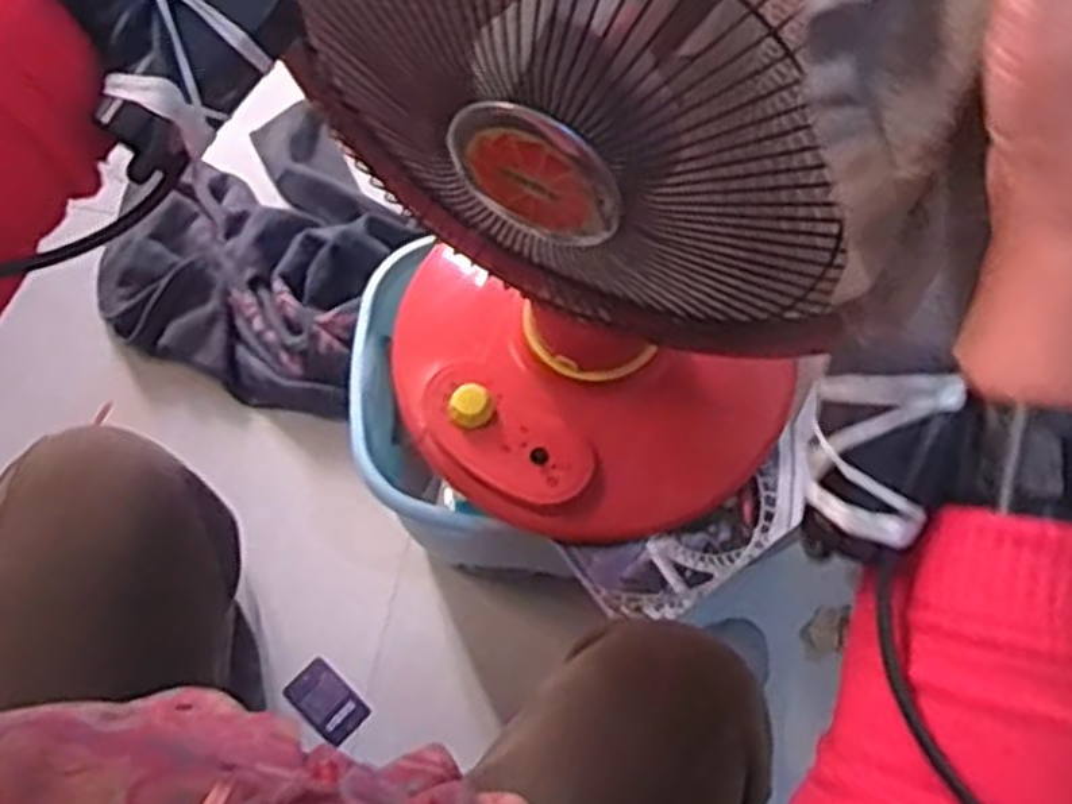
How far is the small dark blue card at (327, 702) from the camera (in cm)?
102.4
